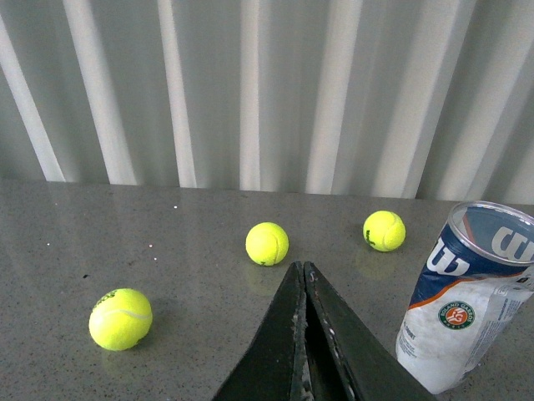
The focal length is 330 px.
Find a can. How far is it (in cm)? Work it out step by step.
Position in the image: (476, 280)
Edges: (419, 274), (511, 319)
Span in pixels = √((511 − 419)² + (319 − 274)²) = 102 px
Actual span ≈ 8.5 cm
Distance = focal length × actual span / span in pixels = 330 × 8.5 / 102 = 27.5 cm
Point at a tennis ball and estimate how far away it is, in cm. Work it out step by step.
Position in the image: (121, 317)
Edges: (100, 299), (140, 338)
Span in pixels = √((140 − 100)² + (338 − 299)²) = 56 px
Actual span ≈ 6.3 cm
Distance = focal length × actual span / span in pixels = 330 × 6.3 / 56 = 37.1 cm
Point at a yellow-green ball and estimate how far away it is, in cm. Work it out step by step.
Position in the image: (385, 230)
Edges: (363, 230), (405, 230)
Span in pixels = 405 − 363 = 42 px
Actual span ≈ 6.6 cm
Distance = focal length × actual span / span in pixels = 330 × 6.6 / 42 = 51.9 cm
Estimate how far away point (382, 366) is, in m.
0.061
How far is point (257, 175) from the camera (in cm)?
71.6
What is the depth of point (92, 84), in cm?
61.4
